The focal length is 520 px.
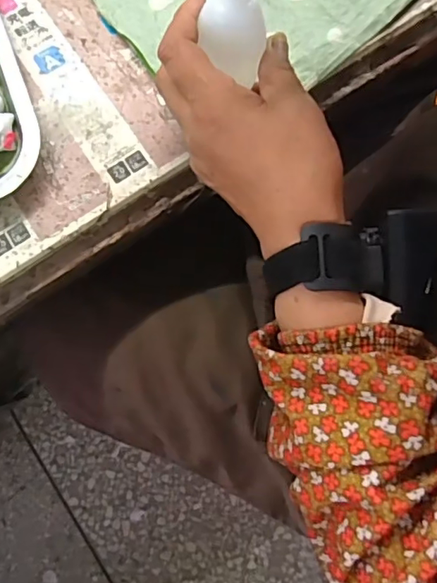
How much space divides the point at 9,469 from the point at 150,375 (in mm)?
722

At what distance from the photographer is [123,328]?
0.44 m

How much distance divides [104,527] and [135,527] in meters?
0.06

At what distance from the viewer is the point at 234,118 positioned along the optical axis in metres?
0.28

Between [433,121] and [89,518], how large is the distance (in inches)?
36.03

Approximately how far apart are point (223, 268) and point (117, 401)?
144 millimetres

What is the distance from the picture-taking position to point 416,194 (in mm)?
348

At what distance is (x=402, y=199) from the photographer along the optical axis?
35.3 centimetres

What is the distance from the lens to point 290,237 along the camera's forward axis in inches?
11.32

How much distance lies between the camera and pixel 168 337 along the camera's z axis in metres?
0.42

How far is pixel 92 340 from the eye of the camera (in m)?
0.44

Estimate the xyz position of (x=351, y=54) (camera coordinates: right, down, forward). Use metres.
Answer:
(0.095, -0.177, 0.387)

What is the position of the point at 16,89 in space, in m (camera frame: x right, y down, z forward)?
(-0.144, -0.144, 0.341)

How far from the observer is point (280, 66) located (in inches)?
12.07

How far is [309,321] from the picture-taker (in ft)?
0.95

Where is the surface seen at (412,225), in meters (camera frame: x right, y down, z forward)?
(0.105, -0.039, 0.307)

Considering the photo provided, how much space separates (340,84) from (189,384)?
0.26 meters
